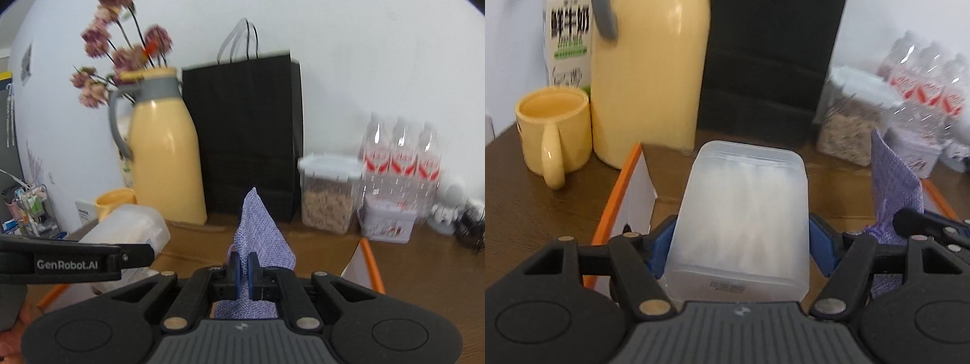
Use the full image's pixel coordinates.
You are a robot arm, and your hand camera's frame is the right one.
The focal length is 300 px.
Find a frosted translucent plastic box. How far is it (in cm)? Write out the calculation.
Pixel: (742, 219)
Edges: (676, 220), (808, 222)
Span in pixels = √((808 - 676)² + (222 - 220)²) = 132 px
Physical span ≈ 5.7 cm
Distance = focal length × physical span / span in pixels = 300 × 5.7 / 132 = 13.0 cm
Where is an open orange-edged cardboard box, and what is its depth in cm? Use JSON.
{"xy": [626, 195], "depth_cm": 21.9}
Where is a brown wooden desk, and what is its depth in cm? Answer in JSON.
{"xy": [505, 199], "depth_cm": 24.9}
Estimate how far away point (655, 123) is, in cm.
32.0
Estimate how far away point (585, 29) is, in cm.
35.9
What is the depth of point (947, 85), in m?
0.469
